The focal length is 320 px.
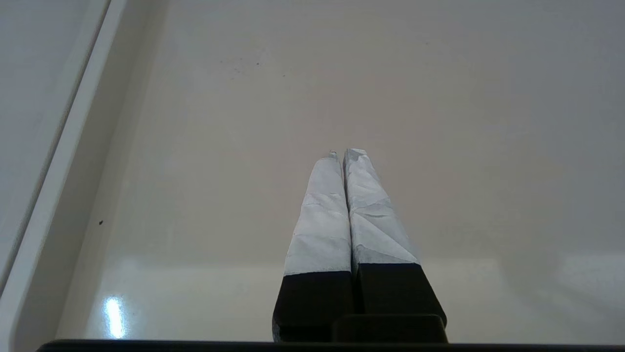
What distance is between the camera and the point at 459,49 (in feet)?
0.84

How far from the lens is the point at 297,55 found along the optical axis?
0.851 feet

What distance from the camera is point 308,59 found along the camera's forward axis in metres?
0.26

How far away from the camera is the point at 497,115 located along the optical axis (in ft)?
0.76

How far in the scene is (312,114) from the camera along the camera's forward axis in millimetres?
238

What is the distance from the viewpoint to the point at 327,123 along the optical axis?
234 mm

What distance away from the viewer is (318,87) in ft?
0.81
